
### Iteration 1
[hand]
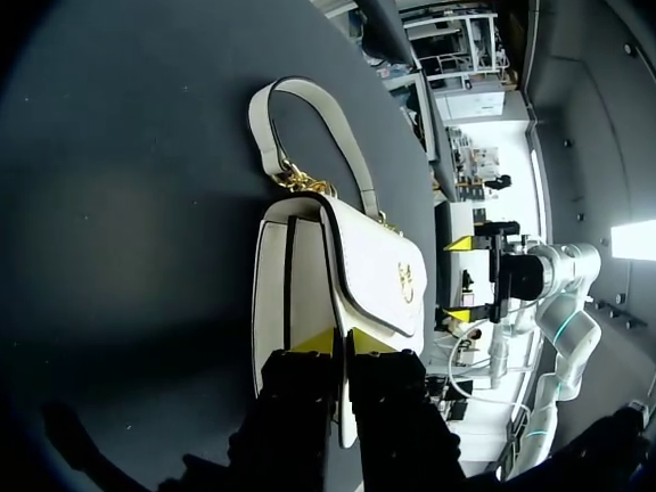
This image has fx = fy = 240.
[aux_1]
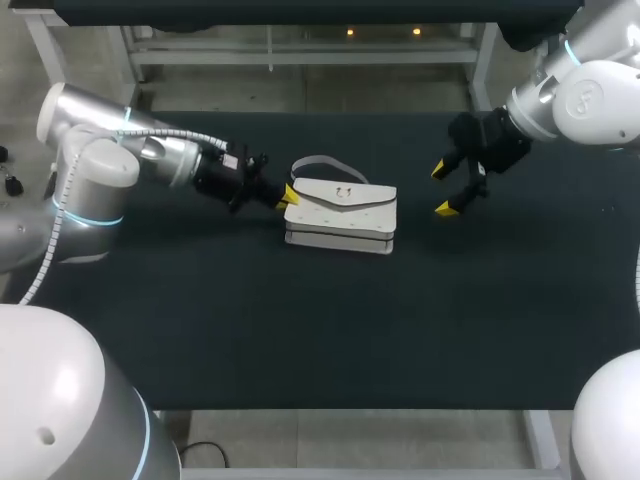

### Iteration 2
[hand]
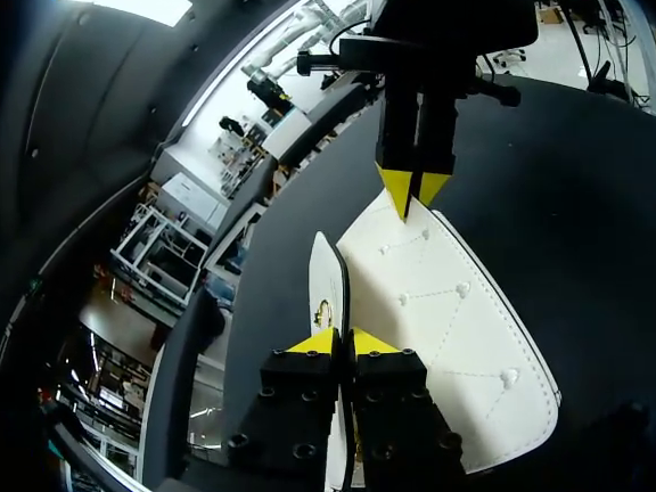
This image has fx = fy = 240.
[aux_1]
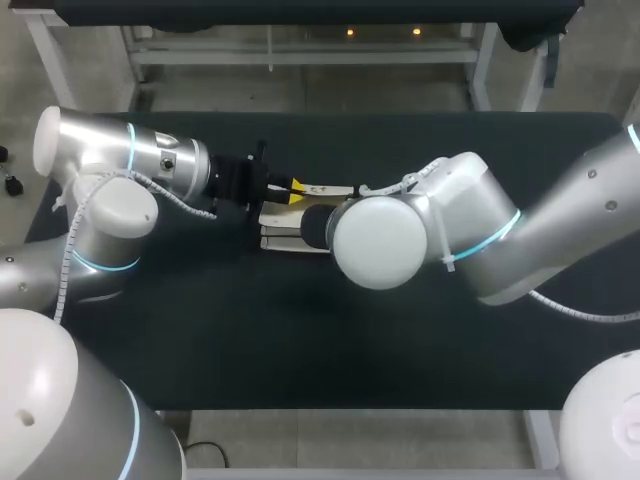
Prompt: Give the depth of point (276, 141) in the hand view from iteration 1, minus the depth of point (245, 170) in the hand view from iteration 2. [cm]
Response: -489.5 cm

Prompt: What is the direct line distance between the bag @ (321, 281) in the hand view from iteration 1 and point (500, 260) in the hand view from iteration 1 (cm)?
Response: About 33.2 cm

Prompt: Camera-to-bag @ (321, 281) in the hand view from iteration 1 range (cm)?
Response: About 11.7 cm

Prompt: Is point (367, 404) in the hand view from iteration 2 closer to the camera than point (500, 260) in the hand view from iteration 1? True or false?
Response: True

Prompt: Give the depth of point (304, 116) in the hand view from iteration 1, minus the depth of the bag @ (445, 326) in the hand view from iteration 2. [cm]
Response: 7.8 cm

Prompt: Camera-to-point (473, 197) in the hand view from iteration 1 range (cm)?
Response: About 418.6 cm

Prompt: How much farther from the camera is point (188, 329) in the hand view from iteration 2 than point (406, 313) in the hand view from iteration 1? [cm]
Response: 69.8 cm

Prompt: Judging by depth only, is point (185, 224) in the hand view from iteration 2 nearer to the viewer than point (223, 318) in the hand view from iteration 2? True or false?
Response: False

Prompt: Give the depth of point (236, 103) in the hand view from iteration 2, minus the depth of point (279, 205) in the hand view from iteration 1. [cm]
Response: 435.6 cm

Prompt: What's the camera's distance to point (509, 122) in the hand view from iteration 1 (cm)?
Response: About 346.2 cm

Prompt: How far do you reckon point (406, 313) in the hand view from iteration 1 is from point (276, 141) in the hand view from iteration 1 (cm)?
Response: About 14.7 cm

